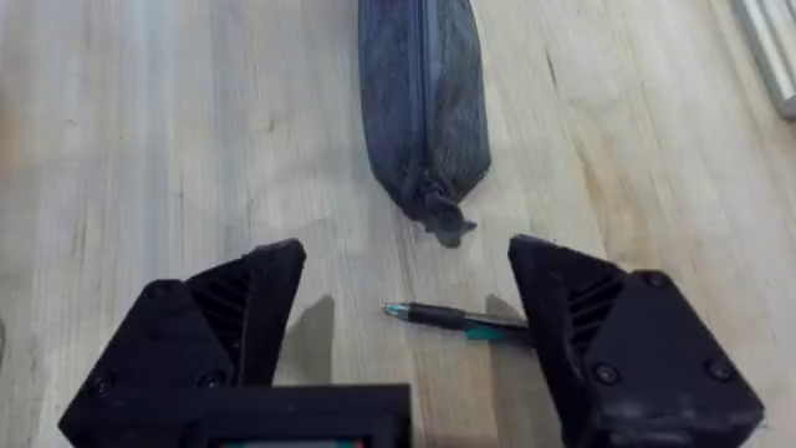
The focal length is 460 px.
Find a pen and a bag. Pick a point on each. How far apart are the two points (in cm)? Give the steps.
Pen: pixel (485, 327), depth ~ 27.7 cm
Bag: pixel (421, 74), depth ~ 23.8 cm
Offset in the image plane ~ 14.8 cm
Depth offset = 27.7 - 23.8 = 3.9 cm
Straight-line distance = sqrt(offset in the image plane**2 + depth offset**2) = sqrt(14.8**2 + 3.9**2) = 15.3 cm
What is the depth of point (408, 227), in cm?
30.3
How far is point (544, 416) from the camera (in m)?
0.270
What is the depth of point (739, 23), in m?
0.362
